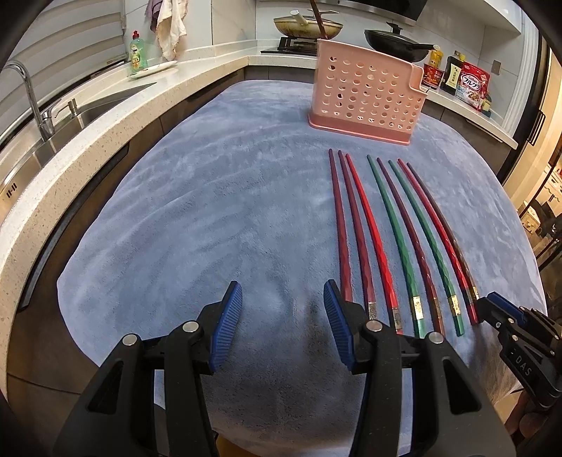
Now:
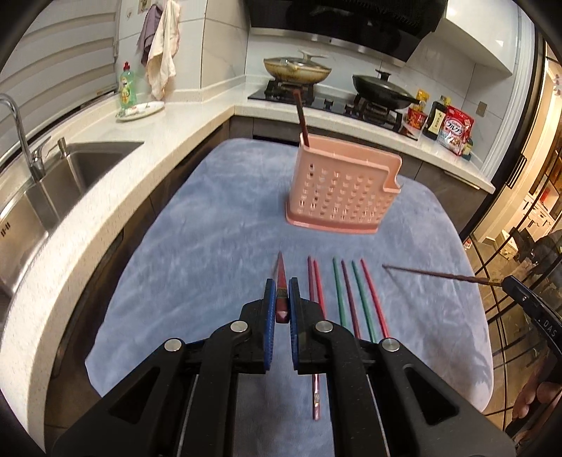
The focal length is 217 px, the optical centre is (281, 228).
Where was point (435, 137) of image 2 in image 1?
[453, 92]
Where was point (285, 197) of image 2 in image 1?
[306, 111]
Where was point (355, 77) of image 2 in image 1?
[367, 32]
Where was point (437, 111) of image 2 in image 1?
[453, 65]
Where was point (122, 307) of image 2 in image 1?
[112, 209]
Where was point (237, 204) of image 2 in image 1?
[255, 115]
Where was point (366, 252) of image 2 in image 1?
[402, 158]
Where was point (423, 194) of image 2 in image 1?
[450, 130]
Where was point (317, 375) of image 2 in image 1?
[369, 279]
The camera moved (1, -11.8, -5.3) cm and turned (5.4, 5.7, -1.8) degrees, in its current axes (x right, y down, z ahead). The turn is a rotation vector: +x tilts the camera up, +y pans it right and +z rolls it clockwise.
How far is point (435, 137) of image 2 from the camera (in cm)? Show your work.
In image 1: (453, 92)
Lens distortion: too large to triangulate
Estimated depth ≈ 88.8 cm
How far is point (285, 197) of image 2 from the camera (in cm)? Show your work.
In image 1: (306, 111)
Lens distortion: too large to triangulate
Estimated depth ≈ 43.1 cm
